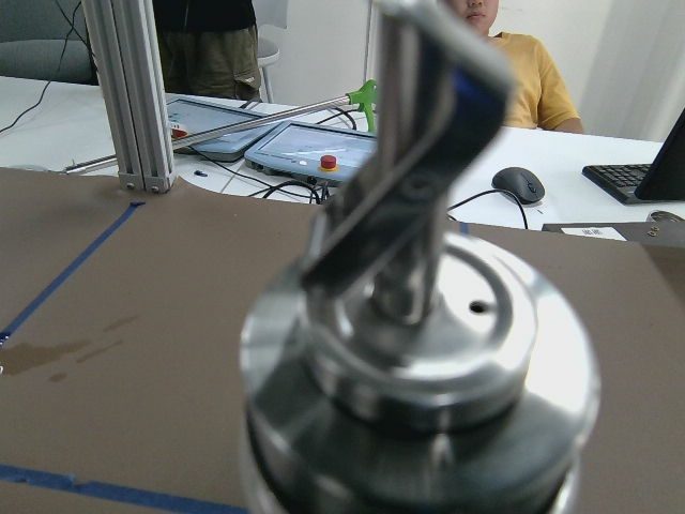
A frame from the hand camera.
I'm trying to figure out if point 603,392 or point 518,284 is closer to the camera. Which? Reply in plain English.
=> Point 518,284 is in front.
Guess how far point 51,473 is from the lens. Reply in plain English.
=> Estimated at 31.7 cm.
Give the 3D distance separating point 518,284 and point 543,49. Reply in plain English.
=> About 156.0 cm.
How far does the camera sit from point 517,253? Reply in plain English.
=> It's about 56.5 cm away.
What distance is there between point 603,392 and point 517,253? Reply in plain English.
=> The distance is about 19.9 cm.
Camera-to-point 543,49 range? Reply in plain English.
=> It's roughly 147.1 cm from the lens.
